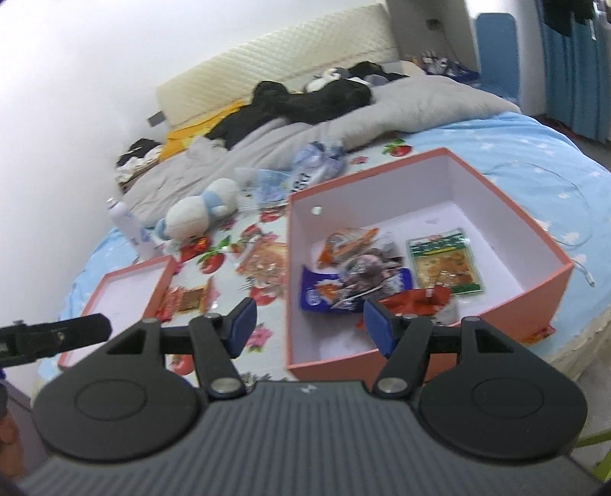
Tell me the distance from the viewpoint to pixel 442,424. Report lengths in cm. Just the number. 4.1
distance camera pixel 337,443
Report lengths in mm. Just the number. 40
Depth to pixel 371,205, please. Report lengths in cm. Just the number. 51.6
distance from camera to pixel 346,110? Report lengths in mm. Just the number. 894
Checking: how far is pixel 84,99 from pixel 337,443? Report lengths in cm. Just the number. 248.9
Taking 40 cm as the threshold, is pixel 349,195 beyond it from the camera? yes
